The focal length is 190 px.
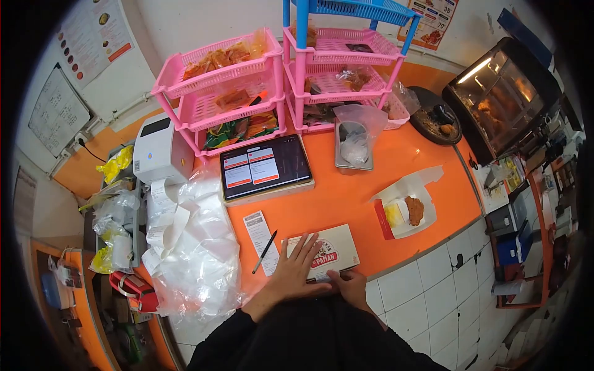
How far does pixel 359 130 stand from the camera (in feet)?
1.88

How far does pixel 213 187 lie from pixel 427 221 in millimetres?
699

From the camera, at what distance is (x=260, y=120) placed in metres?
0.59

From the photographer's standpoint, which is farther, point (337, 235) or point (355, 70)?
point (355, 70)

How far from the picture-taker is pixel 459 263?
127.7 centimetres

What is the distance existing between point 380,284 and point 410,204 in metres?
0.98

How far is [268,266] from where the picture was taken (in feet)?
1.53

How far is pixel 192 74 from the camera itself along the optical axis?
0.35 metres

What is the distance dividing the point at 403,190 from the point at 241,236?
515 mm

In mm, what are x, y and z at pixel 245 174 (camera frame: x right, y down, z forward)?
(-158, -36, 523)

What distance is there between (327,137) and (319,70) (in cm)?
23.8

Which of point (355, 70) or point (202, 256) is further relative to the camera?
point (355, 70)

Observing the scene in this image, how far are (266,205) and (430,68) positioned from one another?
113.9cm

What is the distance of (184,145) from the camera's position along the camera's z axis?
0.52 metres

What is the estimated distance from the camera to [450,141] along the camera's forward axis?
2.027 ft

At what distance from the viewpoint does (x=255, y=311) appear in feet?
1.06

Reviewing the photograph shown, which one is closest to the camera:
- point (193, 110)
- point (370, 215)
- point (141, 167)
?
point (141, 167)

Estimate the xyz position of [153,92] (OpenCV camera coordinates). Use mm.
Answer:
(-325, -207, 284)

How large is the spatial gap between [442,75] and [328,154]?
3.147 ft

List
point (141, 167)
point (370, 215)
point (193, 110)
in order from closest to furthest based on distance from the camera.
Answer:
point (141, 167) < point (193, 110) < point (370, 215)

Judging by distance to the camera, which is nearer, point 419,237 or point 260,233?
point 260,233

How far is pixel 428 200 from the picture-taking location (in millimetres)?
511

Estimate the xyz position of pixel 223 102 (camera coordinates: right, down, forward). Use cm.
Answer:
(-23.4, -25.2, 49.4)
